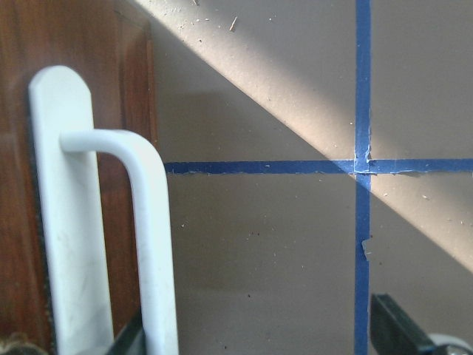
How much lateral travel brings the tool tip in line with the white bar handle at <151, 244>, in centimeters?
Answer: left by 4.1 cm
